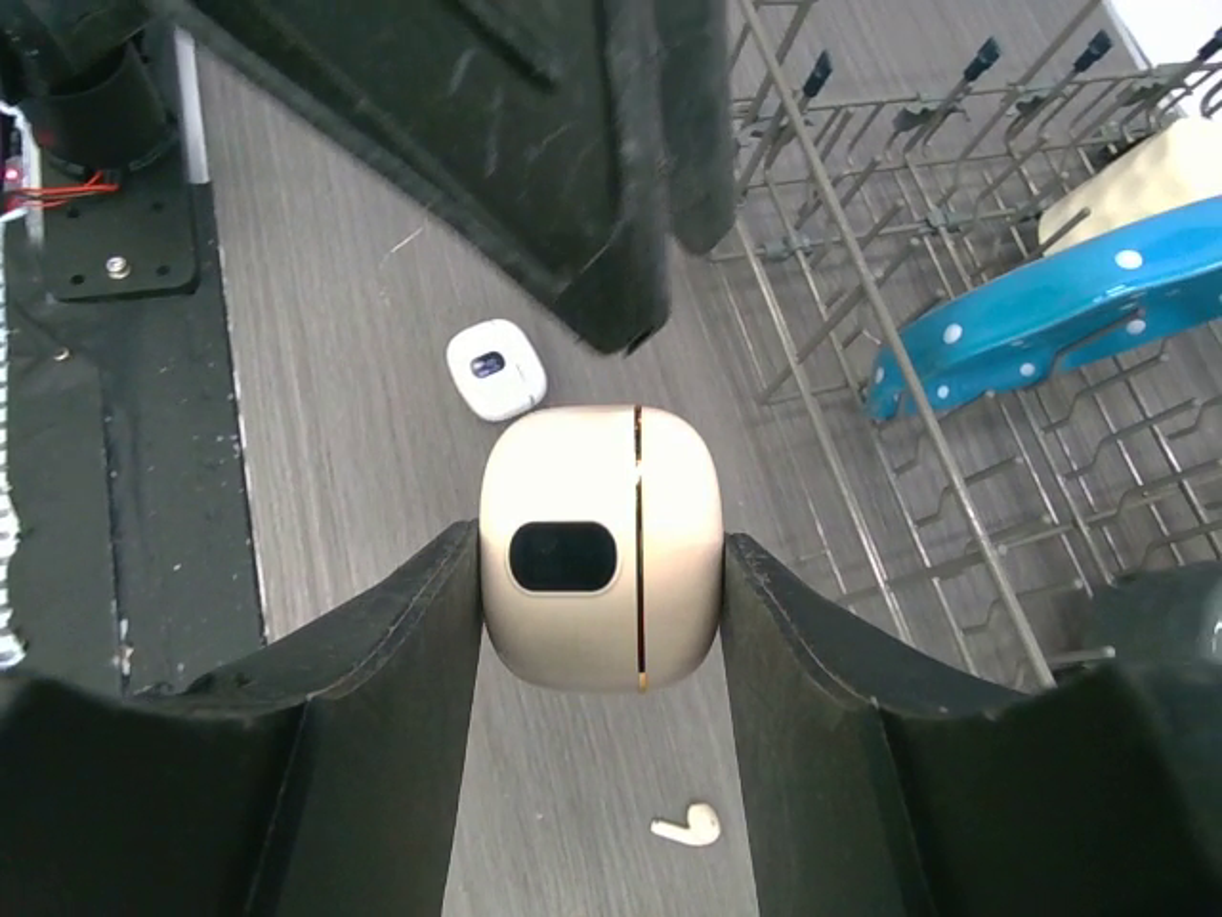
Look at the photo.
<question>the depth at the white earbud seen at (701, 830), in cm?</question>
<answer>34.9</answer>
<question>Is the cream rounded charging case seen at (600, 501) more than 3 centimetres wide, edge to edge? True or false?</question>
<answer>True</answer>
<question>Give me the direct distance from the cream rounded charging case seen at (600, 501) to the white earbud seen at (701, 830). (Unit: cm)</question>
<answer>28.0</answer>
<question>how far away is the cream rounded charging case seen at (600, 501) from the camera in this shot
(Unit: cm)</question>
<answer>12.9</answer>
